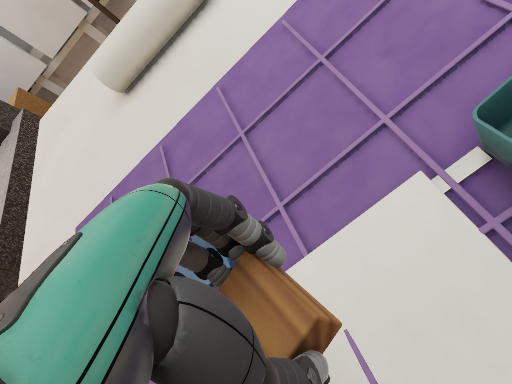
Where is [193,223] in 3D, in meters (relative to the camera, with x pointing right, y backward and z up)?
(-0.028, -0.156, -0.014)

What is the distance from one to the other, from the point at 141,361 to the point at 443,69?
0.36m

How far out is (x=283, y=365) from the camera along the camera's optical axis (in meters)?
0.13

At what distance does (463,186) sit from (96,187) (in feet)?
2.21

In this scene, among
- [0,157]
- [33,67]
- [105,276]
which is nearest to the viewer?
[105,276]

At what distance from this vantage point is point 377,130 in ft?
1.17

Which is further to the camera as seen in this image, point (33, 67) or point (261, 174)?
point (33, 67)

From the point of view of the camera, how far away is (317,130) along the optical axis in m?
0.41

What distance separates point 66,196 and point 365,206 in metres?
0.73

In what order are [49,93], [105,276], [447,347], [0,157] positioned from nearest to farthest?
[105,276], [447,347], [0,157], [49,93]

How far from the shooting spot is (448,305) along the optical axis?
25.6 cm

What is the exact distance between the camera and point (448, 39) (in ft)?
1.14

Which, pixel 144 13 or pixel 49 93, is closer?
pixel 144 13

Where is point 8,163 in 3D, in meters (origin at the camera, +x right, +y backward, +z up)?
(-1.000, -1.430, 0.115)

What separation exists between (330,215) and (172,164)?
12.12 inches

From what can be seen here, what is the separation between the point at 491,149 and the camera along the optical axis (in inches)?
10.52

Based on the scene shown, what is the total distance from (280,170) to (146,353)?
0.34 meters

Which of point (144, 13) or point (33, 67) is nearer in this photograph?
point (144, 13)

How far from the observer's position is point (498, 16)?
0.32 metres

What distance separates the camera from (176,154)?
1.877ft

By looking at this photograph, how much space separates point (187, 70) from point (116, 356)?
68.1 cm

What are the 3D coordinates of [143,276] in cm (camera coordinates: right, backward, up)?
(-3.0, -9.3, -2.2)

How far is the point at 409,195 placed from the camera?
303 millimetres
